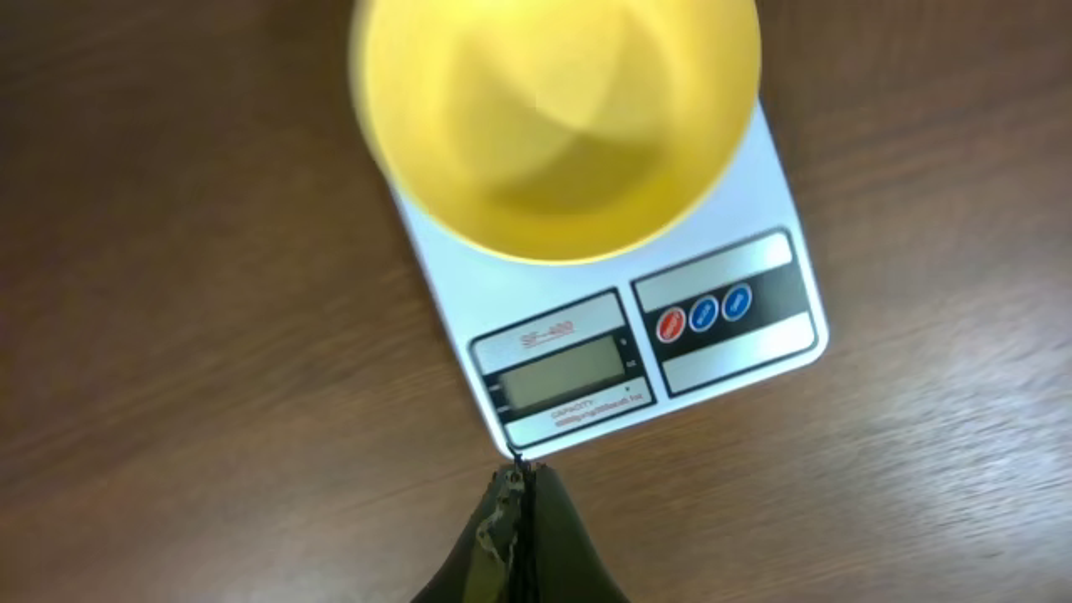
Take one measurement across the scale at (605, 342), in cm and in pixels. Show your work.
Actual size ≈ 15.4 cm
Opposite edges: (446, 331), (795, 214)
Size in the image = √((795 − 446)² + (331 − 214)²) = 368 px
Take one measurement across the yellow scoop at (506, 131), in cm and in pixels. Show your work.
Actual size ≈ 11.5 cm
Opposite edges: (364, 131), (744, 131)
Size in the image = 744 − 364 = 380 px
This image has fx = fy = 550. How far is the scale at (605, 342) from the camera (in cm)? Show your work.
Distance from the camera = focal length × actual size / size in the image = 550 × 15.4 / 368 = 23.0 cm
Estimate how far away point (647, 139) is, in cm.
20.4
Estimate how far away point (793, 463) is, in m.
0.254
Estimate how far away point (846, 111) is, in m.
0.238
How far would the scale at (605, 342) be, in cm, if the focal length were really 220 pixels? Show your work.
Distance from the camera = focal length × actual size / size in the image = 220 × 15.4 / 368 = 9.2 cm
